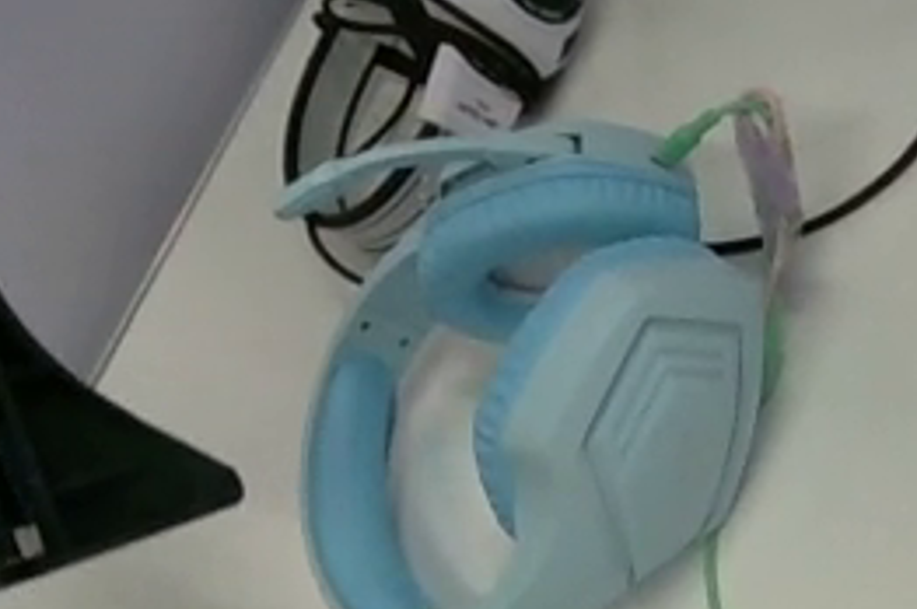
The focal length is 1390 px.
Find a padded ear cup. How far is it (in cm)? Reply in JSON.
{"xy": [558, 204], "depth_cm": 47.7}
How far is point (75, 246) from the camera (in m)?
0.84
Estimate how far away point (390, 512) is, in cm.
56.1
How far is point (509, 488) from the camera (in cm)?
45.0
